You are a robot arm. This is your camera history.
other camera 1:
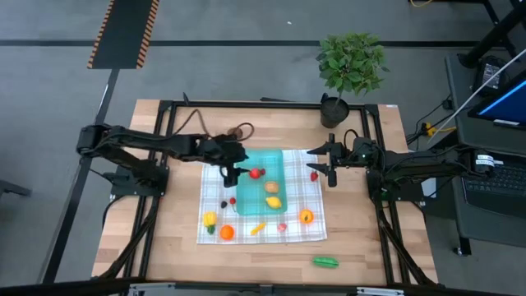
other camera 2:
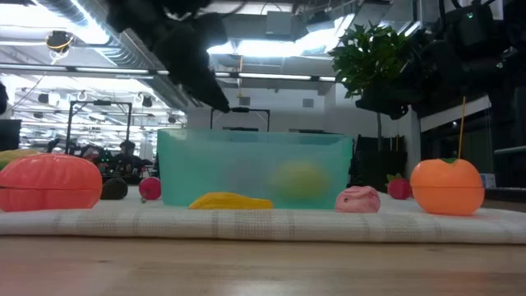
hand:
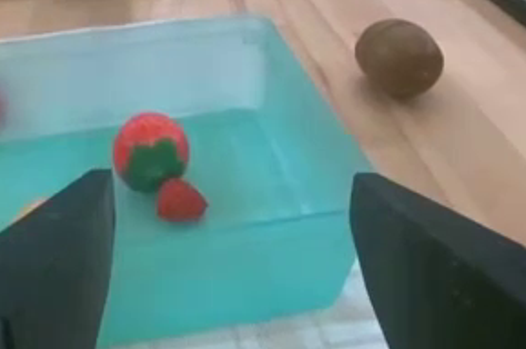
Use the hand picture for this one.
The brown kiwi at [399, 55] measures 2.0 inches across.
